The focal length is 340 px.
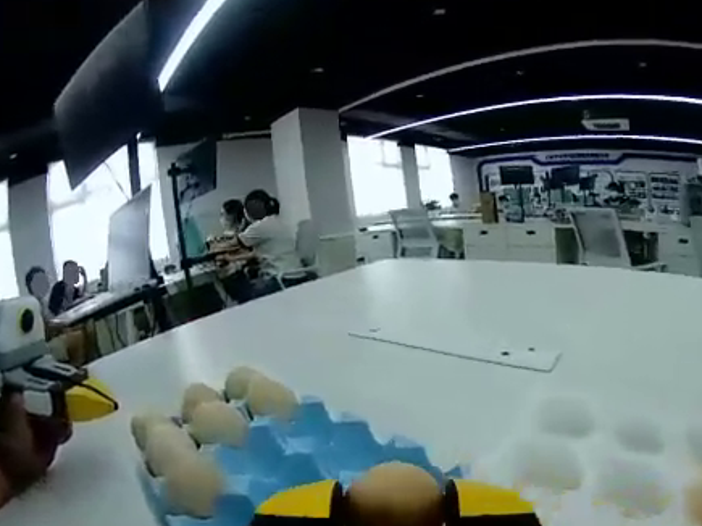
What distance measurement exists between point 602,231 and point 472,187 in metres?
4.756

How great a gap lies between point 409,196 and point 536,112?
2712 millimetres

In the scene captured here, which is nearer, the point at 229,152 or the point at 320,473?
the point at 320,473

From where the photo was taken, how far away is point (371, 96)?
13.744 ft

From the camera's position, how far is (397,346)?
415mm

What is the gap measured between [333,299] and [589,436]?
616mm

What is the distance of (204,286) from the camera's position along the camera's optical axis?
83.58 inches

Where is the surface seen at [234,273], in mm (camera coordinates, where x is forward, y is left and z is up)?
(2322, 825, -51)

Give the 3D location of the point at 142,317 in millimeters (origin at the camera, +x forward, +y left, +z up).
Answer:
(2157, 1552, -319)

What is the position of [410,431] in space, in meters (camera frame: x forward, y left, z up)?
(0.238, -0.045, -0.130)

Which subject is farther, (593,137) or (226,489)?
(593,137)

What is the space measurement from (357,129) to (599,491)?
589.2 cm

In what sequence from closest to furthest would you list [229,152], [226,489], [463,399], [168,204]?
1. [226,489]
2. [463,399]
3. [168,204]
4. [229,152]

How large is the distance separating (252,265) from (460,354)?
7.370 ft

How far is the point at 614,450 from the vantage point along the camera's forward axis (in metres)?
0.124

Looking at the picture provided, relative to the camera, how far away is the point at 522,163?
17.881 ft

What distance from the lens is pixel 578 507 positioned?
0.098 m

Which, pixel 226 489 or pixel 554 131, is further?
pixel 554 131

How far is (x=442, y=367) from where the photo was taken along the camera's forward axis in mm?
339

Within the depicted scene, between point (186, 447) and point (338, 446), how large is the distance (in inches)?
4.17

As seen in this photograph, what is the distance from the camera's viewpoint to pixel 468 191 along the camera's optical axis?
604.6 centimetres

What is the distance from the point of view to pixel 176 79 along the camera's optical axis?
285.7cm

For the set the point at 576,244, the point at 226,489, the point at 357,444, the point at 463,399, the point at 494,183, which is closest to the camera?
the point at 226,489
